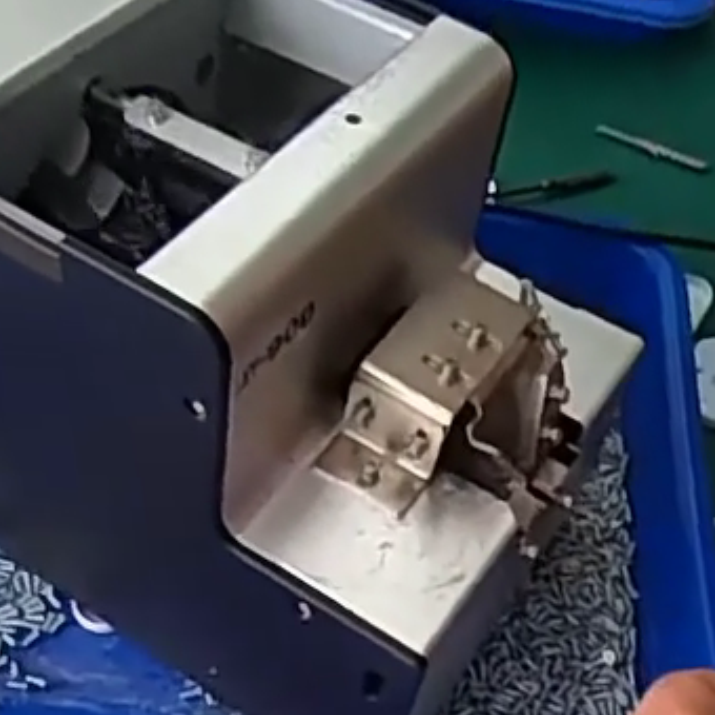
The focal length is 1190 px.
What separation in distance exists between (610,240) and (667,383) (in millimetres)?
58

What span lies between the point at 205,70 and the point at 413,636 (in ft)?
0.562

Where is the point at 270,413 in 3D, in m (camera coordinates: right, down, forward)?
(-0.021, 0.014, 0.287)

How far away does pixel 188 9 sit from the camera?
12.08 inches

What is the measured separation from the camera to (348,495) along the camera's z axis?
0.914 feet

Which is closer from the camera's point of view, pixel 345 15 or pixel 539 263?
pixel 345 15

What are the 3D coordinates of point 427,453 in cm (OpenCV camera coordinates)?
(1.6, 2.3, 27.8)

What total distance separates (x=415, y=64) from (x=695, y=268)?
200mm

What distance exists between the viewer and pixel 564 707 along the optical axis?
338 mm

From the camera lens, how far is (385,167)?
0.880 feet

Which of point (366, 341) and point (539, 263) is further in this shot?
point (539, 263)

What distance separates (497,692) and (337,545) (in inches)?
3.82

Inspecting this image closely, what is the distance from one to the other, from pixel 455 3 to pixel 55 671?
365mm

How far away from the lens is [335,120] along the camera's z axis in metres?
0.265

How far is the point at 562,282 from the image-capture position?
1.401 feet

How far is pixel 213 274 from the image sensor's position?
0.752 ft

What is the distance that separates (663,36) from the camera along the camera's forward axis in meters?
0.572

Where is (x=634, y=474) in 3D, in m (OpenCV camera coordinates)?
(0.091, 0.039, 0.399)

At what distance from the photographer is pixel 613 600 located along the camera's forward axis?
36.5cm

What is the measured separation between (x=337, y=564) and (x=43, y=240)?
9.6cm
